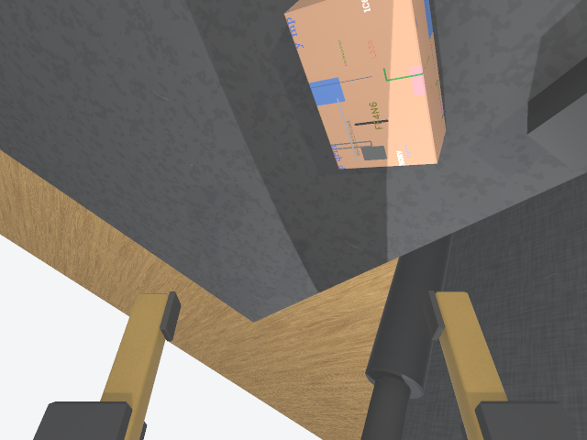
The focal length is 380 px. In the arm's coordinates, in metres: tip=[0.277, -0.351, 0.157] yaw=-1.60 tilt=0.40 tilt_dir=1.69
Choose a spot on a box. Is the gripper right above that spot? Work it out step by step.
Box: at (372, 79)
Spot straight below the gripper: (393, 96)
Error right in the picture ≈ -0.014 m
Error up in the picture ≈ 0.008 m
Picture right, in the arm's axes = (cos(yaw), sin(yaw)) = (cos(-1.60), sin(-1.60)) = (-0.029, -1.000)
Picture up, in the arm's axes = (-sin(yaw), cos(yaw)) = (1.000, -0.029)
Move = error right × picture right + error up × picture up = -0.014 × (-0.029, -1.000) + 0.008 × (1.000, -0.029) = (0.008, 0.014) m
Target = tip + move = (0.277, -0.351) + (0.008, 0.014) = (0.285, -0.337) m
Distance to move = √(0.008² + 0.014²) = 0.016 m
Lined up (within 0.02 m)? 0.016 < 0.02, so yes
